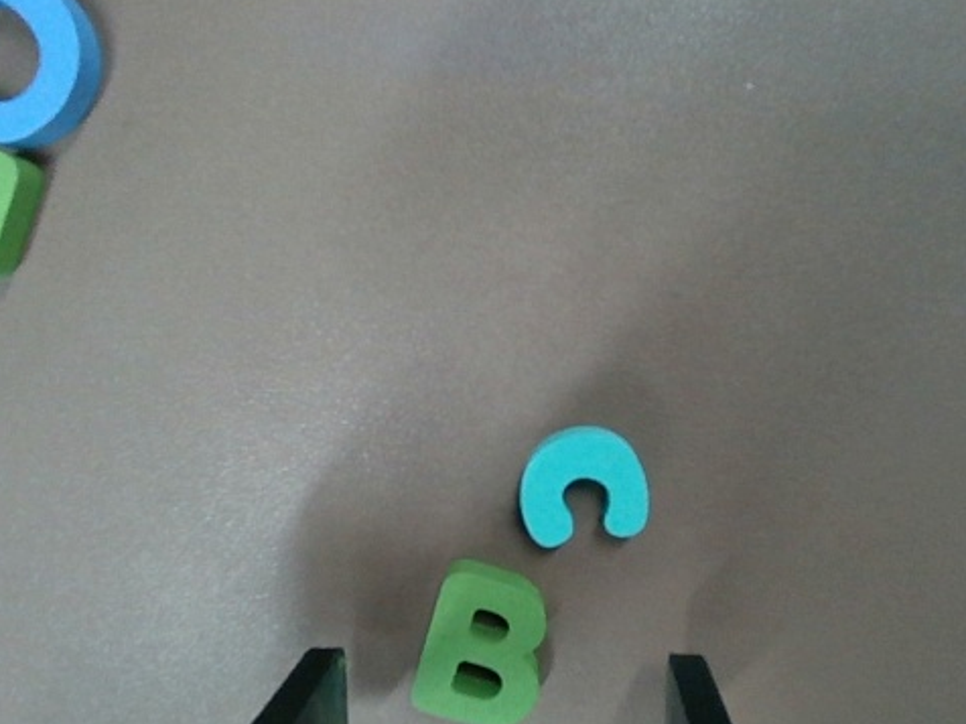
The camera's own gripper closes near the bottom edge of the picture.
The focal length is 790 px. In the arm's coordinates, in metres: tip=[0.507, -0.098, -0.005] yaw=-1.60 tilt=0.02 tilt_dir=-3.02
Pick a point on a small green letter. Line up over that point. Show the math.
Small green letter: pixel (477, 672)
Spot straight below the gripper: (504, 709)
Error right in the picture ~ -0.005 m
Error up in the picture ~ 0.009 m
Picture right, in the arm's axes = (cos(yaw), sin(yaw)) = (cos(-1.60), sin(-1.60)) = (-0.029, -1.000)
Picture up, in the arm's axes = (-sin(yaw), cos(yaw)) = (1.000, -0.029)
Move = error right * picture right + error up * picture up = -0.005 * (-0.029, -1.000) + 0.009 * (1.000, -0.029) = (0.009, 0.005) m
New position = tip + move = (0.507, -0.098) + (0.009, 0.005) = (0.516, -0.093) m
Distance to move = sqrt(0.009**2 + 0.005**2) = 0.010 m
Already lined up (within 0.02 m)? 0.010 < 0.02, so yes
